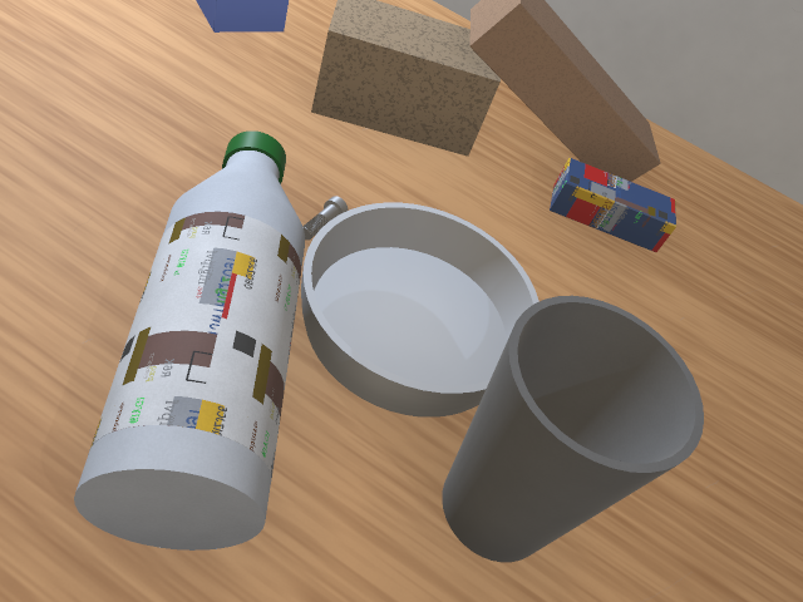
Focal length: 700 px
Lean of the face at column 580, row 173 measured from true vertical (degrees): 90
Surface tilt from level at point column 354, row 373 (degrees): 83
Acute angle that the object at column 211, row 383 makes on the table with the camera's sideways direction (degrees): 89
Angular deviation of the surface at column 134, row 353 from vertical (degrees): 39
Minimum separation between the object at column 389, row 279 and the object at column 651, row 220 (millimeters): 87
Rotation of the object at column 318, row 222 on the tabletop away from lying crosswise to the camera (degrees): 59
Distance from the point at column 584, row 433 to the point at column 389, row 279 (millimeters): 133
